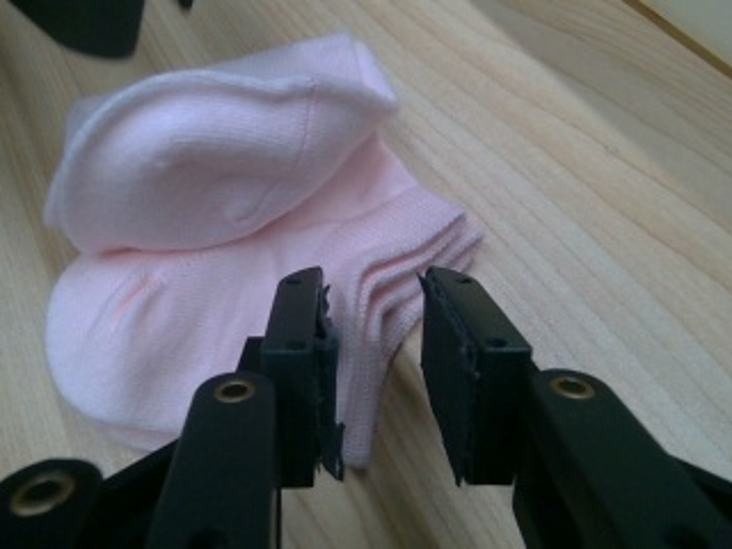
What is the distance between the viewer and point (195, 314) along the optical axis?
0.098 m

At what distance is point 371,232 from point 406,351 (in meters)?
0.026

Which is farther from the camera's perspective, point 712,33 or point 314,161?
point 712,33

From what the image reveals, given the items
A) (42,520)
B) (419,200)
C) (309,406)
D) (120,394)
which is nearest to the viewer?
(42,520)

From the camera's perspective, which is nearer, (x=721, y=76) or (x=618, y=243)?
(x=618, y=243)

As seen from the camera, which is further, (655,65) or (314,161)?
(655,65)

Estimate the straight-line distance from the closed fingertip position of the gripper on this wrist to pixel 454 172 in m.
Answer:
0.051

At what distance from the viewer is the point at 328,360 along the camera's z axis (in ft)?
0.248

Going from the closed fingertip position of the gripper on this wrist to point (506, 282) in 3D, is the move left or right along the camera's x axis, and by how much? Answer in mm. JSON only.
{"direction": "right", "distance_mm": 34}

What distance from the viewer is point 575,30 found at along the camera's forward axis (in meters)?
0.165

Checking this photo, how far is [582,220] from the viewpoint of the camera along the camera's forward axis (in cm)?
13.5

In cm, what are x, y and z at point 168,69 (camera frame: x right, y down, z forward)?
(-6.6, -6.8, 16.0)

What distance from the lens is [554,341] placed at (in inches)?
4.75

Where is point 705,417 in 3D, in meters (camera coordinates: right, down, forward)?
(0.074, 0.031, 0.113)

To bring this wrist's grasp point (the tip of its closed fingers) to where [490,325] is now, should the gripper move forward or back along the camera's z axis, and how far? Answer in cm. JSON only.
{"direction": "back", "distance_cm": 3.9}

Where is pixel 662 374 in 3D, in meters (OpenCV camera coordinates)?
(0.067, 0.023, 0.118)

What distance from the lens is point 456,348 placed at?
74 millimetres

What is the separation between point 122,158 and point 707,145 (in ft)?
0.499

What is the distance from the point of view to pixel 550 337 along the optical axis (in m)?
0.121

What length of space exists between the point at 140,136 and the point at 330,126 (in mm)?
35

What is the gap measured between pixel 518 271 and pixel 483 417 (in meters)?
0.067

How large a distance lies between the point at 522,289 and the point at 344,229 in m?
0.049

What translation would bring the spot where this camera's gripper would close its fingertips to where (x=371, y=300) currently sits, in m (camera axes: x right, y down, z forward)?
(0.000, -0.001, -0.011)

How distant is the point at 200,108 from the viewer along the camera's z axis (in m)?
0.087

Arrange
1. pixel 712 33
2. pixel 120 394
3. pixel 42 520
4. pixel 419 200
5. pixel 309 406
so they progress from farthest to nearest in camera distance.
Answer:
1. pixel 712 33
2. pixel 419 200
3. pixel 120 394
4. pixel 309 406
5. pixel 42 520

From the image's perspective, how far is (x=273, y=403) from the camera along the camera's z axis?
0.062m

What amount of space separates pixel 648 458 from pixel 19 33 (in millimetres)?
220
